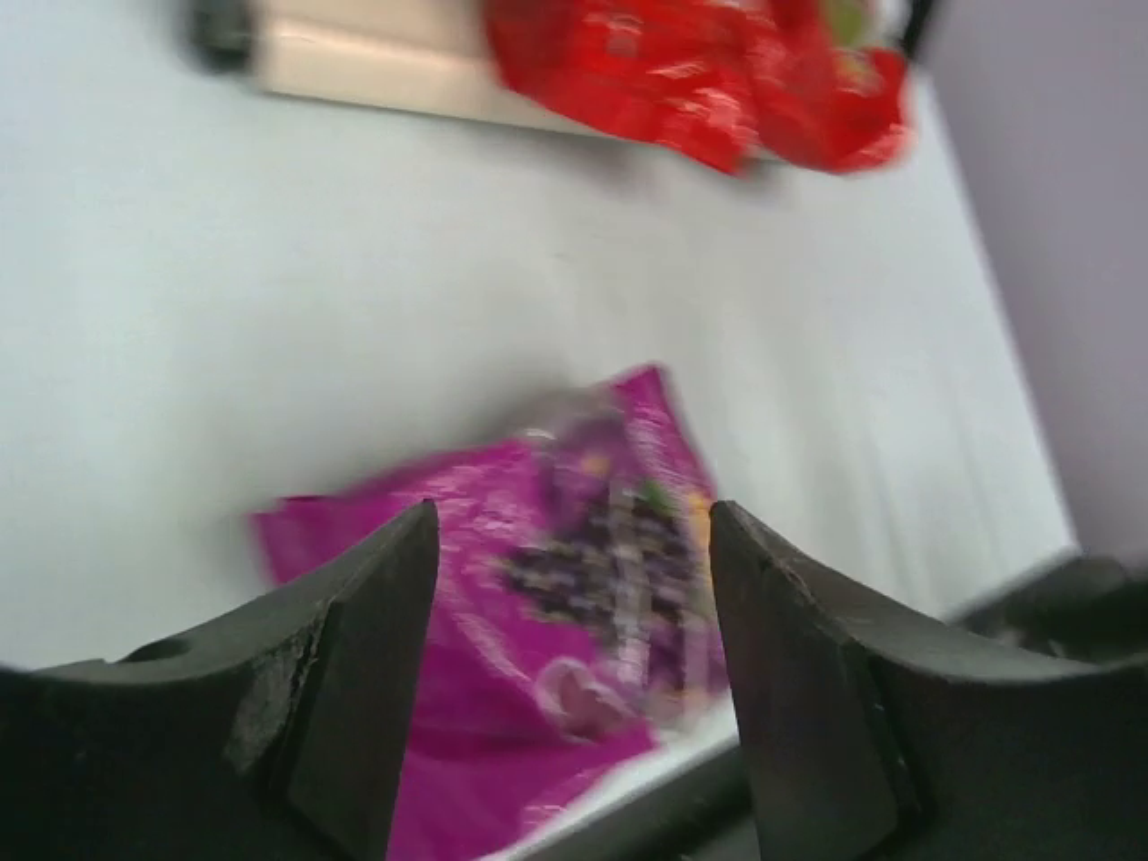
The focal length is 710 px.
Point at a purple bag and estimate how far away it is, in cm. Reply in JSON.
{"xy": [571, 635], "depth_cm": 22.1}
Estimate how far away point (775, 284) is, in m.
0.449
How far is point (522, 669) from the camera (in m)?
0.209
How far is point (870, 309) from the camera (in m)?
0.514
